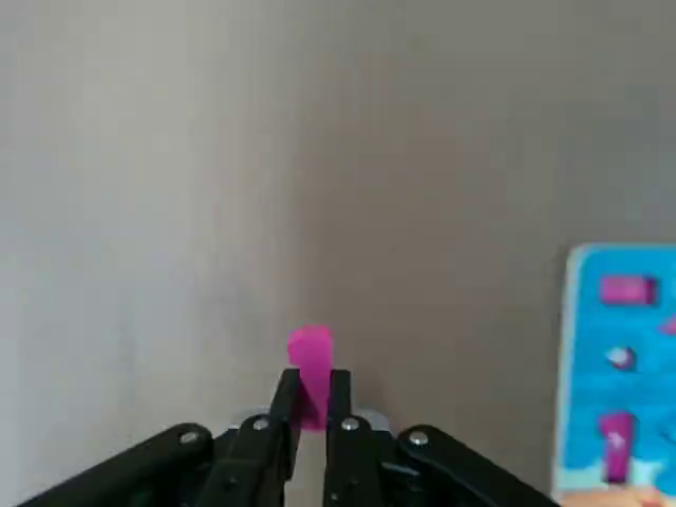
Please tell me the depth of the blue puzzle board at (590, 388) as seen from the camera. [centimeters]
19.6

